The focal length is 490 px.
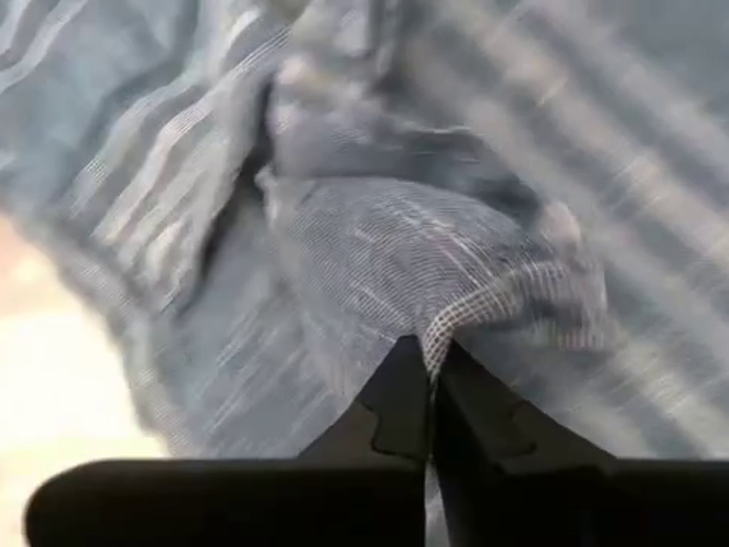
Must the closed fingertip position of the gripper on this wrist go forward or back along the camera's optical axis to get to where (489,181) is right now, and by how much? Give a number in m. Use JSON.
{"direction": "forward", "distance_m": 0.036}

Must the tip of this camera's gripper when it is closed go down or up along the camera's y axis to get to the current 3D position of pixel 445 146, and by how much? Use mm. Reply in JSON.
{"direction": "up", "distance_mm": 57}

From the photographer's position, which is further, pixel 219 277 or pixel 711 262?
pixel 219 277

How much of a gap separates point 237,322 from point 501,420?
125 millimetres

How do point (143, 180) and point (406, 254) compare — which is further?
point (143, 180)

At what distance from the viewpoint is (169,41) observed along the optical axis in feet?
0.619

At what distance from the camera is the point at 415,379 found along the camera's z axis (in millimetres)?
82

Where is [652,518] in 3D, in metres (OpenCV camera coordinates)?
(0.021, 0.018, 0.035)

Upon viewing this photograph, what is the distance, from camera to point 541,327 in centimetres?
13.1

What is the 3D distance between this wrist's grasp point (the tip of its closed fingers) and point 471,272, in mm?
22

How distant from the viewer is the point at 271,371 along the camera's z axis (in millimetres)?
168

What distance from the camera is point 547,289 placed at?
0.120 metres

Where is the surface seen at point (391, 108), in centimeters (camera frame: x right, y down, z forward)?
(0.8, -5.1, 15.2)

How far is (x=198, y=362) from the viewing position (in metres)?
0.181

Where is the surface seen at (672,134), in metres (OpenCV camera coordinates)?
(0.082, -0.037, 0.129)

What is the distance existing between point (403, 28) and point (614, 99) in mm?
68

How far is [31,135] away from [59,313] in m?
0.075

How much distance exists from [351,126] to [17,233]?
177mm

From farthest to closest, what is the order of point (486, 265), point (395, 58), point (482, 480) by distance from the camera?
point (395, 58), point (486, 265), point (482, 480)

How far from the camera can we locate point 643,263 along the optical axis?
0.130 m

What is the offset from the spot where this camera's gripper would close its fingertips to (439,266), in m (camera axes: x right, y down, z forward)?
(0.004, -0.021, 0.005)

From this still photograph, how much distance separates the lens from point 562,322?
0.424ft

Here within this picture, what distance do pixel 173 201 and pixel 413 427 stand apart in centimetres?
14.9

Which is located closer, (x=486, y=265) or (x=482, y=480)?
(x=482, y=480)

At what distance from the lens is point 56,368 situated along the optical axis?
217 millimetres

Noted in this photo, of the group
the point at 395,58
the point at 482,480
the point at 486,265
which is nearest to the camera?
the point at 482,480
